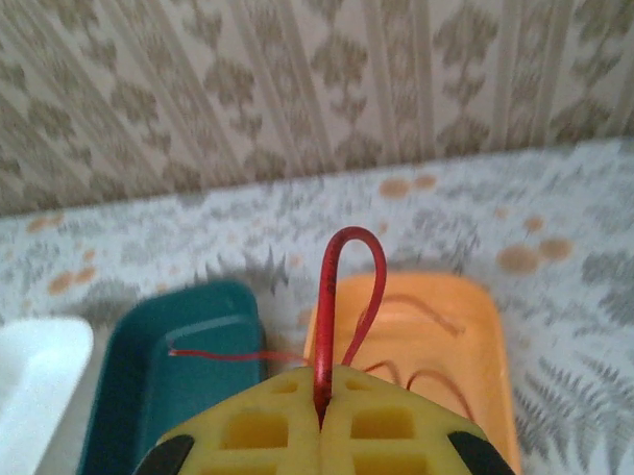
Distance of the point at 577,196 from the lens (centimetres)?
46.7
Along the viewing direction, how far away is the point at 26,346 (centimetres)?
48.4
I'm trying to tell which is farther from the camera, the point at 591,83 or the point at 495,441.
point at 591,83
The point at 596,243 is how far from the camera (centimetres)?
42.5
